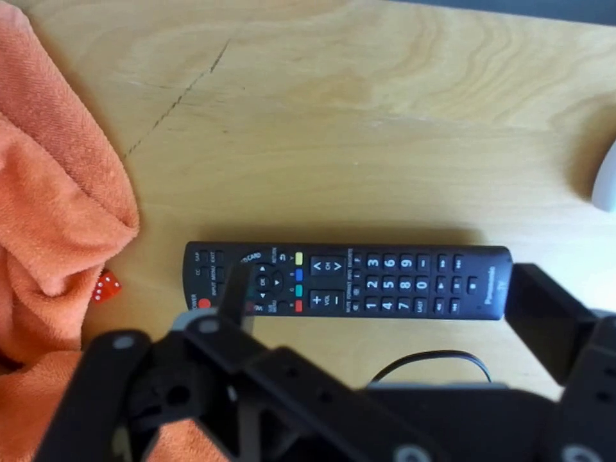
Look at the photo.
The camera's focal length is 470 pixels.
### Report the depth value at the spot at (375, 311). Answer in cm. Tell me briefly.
Approximately 30.9 cm.

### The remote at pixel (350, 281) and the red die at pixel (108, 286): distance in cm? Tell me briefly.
They're about 16.9 cm apart.

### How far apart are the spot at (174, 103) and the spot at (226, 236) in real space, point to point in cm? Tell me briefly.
Just about 9.5 cm.

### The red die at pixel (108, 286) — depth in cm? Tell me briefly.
32.5 cm, roughly.

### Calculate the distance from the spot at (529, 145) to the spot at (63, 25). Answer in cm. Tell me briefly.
Roughly 30.8 cm in a straight line.

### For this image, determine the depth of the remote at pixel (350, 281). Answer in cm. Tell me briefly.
Close to 30.6 cm.

